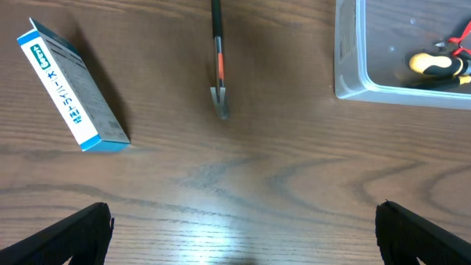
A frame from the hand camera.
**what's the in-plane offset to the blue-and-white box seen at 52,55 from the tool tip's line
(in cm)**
Jog 20.0 cm left and 2.4 cm up.

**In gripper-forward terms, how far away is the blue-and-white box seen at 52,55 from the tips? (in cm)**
Around 18.6 cm to go.

